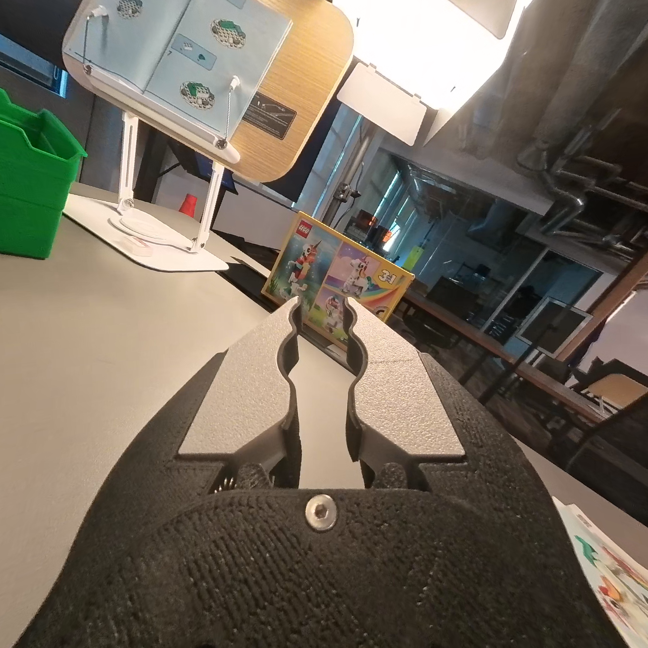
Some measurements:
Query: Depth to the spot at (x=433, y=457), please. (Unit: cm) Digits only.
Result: 6
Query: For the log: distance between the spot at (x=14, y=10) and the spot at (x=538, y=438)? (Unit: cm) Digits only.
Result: 432
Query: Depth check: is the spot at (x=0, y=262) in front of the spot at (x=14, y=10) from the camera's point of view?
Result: Yep
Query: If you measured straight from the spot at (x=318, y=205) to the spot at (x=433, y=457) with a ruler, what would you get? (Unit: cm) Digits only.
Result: 524
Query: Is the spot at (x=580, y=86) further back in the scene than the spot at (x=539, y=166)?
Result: Nope
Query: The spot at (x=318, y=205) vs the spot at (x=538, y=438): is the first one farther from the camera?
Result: Yep
